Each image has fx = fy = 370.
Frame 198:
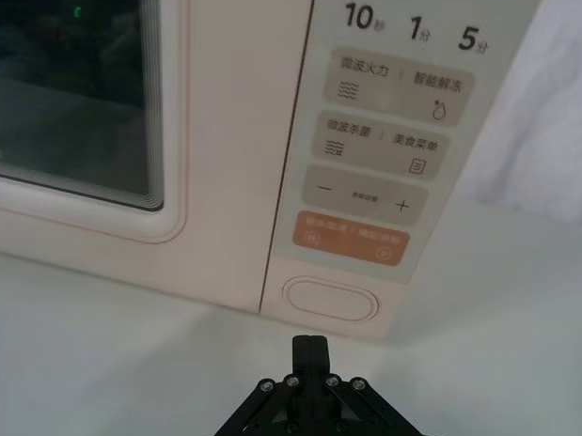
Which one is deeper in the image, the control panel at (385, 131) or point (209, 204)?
point (209, 204)
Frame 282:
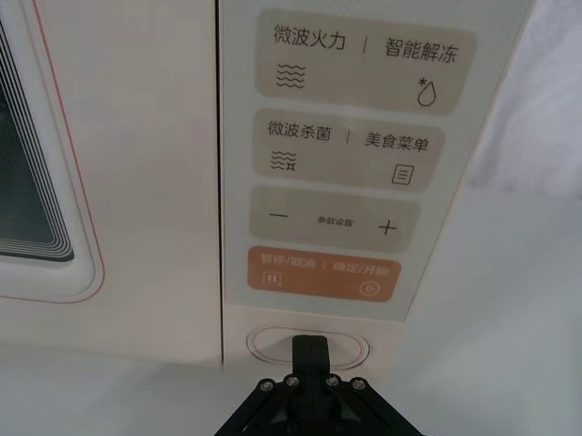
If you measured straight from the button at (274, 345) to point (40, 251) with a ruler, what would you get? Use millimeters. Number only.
110
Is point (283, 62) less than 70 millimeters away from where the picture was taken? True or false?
false
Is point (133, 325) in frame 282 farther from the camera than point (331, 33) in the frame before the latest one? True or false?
true
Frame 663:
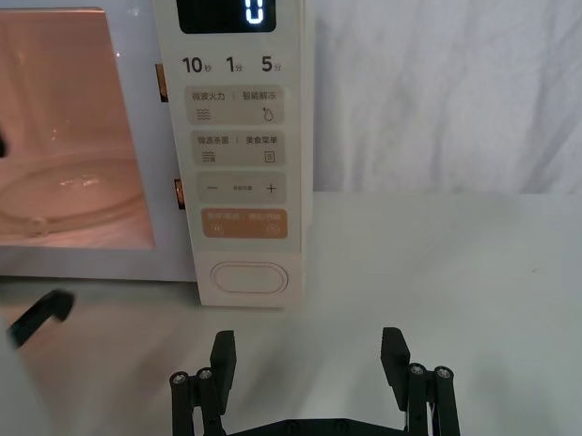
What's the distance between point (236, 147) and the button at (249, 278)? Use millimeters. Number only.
99
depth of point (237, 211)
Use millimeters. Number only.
249
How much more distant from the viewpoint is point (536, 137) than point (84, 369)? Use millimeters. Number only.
290
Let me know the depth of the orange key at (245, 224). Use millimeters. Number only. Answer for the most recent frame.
253
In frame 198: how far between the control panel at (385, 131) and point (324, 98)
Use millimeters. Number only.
30
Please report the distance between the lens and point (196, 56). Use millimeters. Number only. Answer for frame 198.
157
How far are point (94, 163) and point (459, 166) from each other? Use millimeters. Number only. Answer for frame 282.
120
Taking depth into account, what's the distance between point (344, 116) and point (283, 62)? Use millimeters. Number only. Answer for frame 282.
23
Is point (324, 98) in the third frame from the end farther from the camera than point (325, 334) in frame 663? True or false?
false
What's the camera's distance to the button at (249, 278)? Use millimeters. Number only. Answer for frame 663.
274
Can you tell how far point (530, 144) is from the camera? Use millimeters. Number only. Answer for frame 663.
548
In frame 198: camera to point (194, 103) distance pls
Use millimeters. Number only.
168
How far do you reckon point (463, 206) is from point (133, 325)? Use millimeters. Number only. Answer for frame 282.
325
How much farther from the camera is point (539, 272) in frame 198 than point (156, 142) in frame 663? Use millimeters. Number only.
124
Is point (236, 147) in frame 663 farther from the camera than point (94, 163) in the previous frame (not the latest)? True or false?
true
